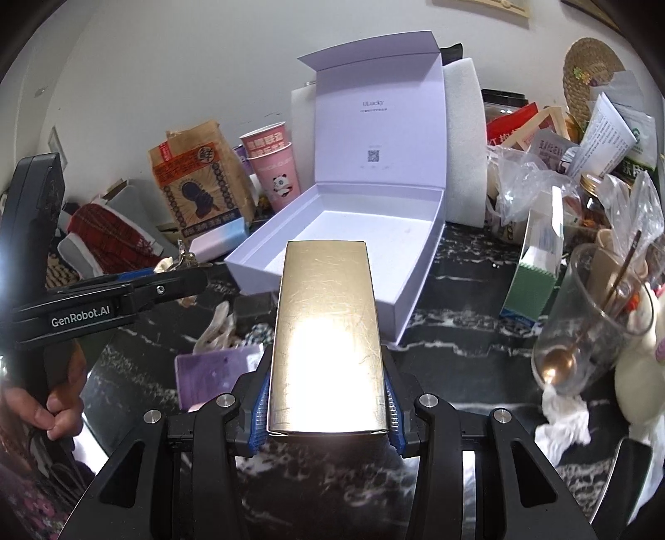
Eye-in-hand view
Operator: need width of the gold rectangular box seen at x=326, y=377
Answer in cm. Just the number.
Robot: 4.2
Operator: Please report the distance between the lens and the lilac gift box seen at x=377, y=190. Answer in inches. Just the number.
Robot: 14.7
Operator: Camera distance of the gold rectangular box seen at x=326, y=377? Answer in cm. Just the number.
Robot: 8.9
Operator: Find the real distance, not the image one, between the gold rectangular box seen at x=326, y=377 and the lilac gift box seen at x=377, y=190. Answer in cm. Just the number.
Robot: 34.4
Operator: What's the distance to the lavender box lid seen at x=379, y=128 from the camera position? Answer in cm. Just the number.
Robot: 33.0
